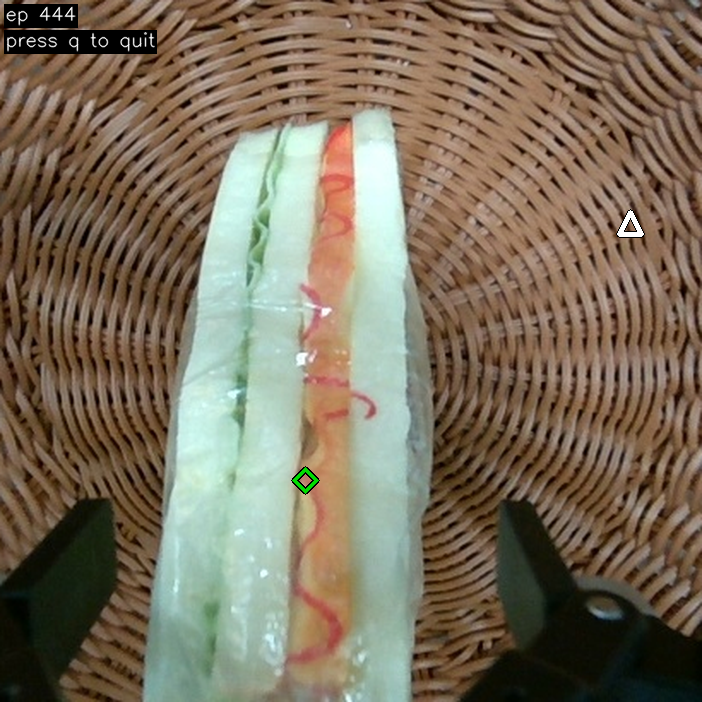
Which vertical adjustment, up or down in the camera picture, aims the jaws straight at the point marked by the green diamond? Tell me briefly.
Looks like up.
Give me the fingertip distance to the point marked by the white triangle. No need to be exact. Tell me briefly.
Around 129 mm, I'd say.
